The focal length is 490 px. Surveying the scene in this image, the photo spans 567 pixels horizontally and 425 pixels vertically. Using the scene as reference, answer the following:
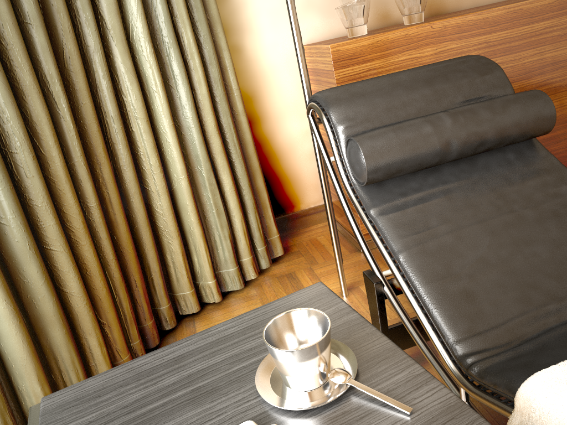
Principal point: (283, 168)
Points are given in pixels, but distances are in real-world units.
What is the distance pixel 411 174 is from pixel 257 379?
768 millimetres

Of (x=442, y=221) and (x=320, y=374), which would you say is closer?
(x=320, y=374)

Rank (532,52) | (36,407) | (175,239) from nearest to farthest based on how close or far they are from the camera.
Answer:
(36,407) < (175,239) < (532,52)

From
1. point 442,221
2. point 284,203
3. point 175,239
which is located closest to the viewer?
point 442,221

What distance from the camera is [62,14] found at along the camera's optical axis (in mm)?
1419

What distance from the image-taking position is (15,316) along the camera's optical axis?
3.93ft

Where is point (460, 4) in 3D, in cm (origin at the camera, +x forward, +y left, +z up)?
(246, -89, 83)

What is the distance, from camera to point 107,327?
150 centimetres

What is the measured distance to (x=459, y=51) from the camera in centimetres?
203

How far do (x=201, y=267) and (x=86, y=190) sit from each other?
603 millimetres

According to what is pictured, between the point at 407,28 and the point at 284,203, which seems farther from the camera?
the point at 284,203

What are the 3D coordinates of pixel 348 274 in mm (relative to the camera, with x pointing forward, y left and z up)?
(1986, -264, -429)

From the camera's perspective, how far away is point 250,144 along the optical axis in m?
2.09

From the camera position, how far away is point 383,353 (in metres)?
0.72

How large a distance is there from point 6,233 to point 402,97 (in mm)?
1096

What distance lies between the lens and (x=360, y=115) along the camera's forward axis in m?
1.34

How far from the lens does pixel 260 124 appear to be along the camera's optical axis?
2.34 m

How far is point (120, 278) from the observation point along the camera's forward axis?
5.12 feet

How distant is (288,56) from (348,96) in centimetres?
99

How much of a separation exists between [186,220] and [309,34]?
1.06 meters

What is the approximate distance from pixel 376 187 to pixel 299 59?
21.5 inches

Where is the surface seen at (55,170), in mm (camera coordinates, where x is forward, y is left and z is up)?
(1361, 634, -6)

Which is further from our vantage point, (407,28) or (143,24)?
(407,28)
